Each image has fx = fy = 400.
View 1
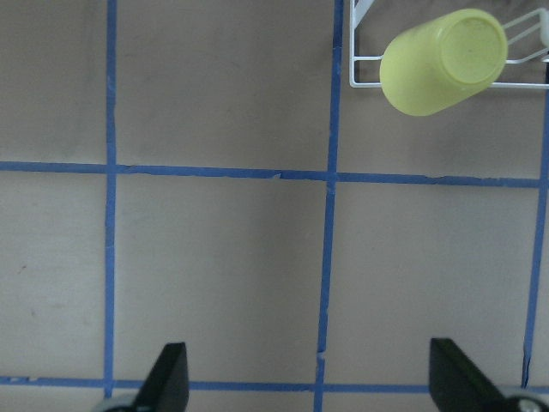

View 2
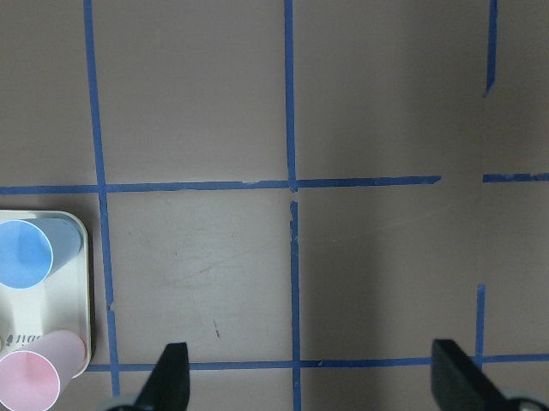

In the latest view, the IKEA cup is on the left.
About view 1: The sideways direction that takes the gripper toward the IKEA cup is right.
